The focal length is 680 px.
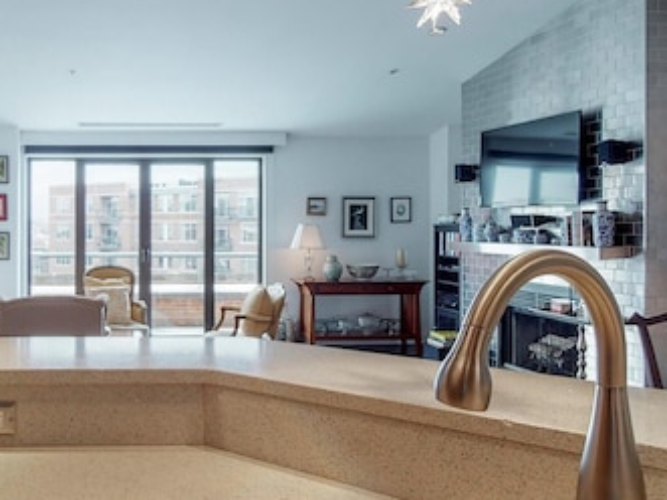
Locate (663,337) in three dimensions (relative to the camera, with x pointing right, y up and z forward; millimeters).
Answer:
(1911, -497, 4416)

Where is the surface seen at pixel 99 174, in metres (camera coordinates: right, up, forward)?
(-2.58, 0.83, 7.15)

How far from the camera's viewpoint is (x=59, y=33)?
4.74 meters

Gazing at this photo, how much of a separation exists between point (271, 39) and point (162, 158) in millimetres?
2577

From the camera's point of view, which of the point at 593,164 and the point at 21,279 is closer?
the point at 593,164

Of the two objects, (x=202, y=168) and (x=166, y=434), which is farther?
(x=202, y=168)

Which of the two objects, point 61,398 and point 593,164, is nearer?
point 61,398

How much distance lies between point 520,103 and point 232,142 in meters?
3.03

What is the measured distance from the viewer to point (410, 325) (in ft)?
24.1

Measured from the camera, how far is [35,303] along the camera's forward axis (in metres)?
3.28

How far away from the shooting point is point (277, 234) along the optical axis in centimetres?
747

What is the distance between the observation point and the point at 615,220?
4.42 meters

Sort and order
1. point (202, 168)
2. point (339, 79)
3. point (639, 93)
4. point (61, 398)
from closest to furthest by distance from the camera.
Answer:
point (61, 398)
point (639, 93)
point (339, 79)
point (202, 168)

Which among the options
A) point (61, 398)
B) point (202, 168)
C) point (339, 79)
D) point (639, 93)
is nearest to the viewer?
point (61, 398)

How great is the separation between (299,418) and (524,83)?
16.0 ft

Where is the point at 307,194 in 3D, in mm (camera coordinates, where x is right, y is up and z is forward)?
(-313, 624, 7528)

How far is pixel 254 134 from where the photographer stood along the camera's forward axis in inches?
287

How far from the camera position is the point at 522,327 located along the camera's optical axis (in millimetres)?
5691

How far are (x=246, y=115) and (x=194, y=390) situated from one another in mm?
5688

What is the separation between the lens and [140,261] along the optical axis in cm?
728

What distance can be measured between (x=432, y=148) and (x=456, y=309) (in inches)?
75.7

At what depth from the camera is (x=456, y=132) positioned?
7283mm

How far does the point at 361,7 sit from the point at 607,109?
5.75 feet
